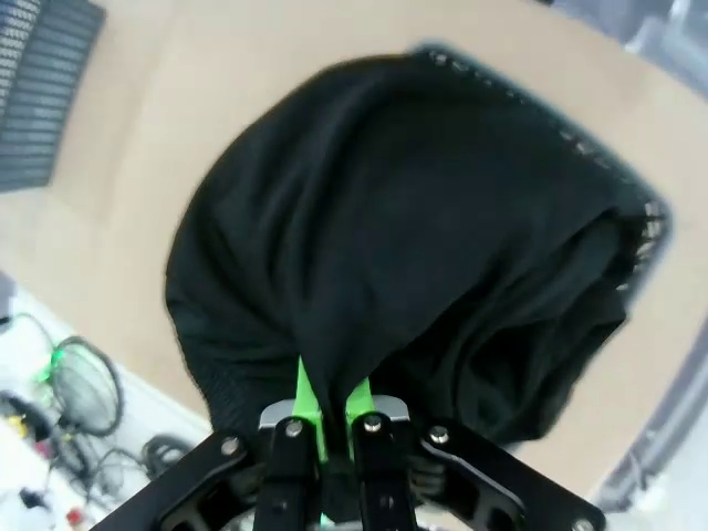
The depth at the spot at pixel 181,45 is 38.8 cm.
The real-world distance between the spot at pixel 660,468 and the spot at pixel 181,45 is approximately 191.0 cm.
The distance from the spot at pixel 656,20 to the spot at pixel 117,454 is 193.1 cm.
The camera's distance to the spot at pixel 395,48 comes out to 34.5 cm.
